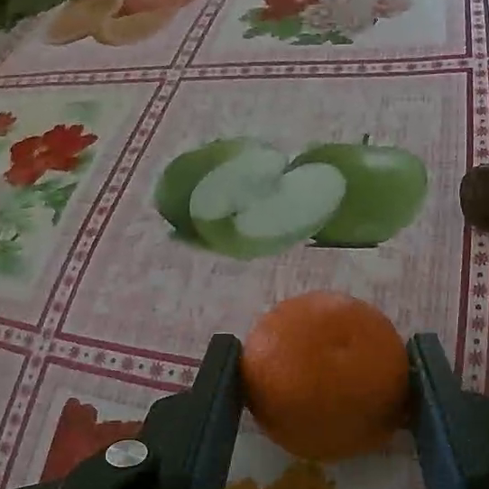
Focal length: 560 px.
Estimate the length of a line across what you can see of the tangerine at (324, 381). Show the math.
True size ≈ 3.5 cm
Opposite edges: (324, 291), (324, 460)
Apparent size = 460 - 291 = 169 px
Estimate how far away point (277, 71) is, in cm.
20.8
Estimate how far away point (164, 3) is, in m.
0.261
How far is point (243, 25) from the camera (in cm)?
23.4
